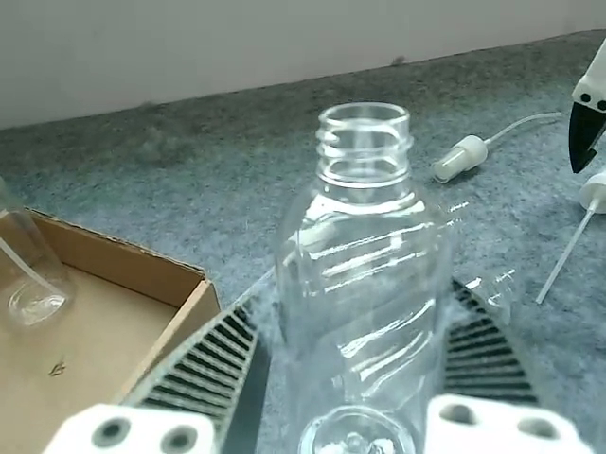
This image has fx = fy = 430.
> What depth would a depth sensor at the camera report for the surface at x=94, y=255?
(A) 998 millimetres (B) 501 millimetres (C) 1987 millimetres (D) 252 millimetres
D
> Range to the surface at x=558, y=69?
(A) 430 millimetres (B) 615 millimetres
A
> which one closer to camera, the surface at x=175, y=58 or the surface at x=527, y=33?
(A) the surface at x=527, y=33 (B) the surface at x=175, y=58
B
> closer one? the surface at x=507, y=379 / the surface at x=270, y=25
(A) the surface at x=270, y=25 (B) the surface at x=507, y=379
B
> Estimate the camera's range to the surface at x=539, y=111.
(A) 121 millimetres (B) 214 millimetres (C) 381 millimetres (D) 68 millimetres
C
